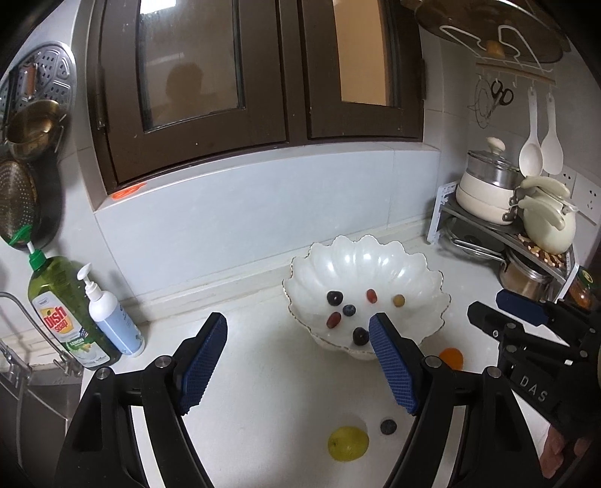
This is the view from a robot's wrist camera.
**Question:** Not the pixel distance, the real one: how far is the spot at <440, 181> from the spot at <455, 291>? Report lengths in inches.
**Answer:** 12.7

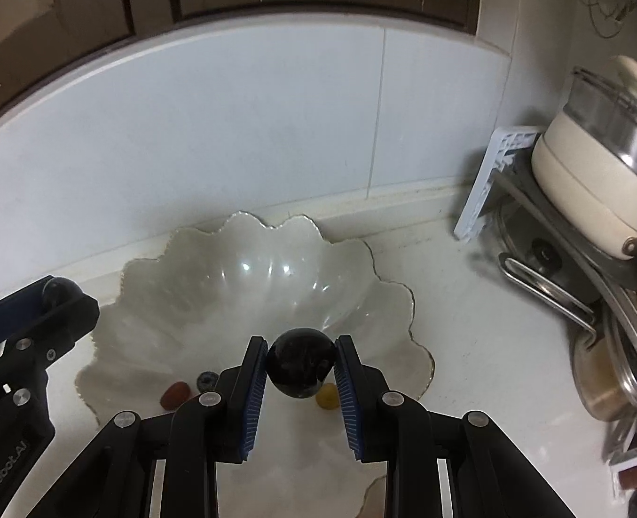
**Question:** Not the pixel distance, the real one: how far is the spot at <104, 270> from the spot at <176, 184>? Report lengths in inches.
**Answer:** 5.6

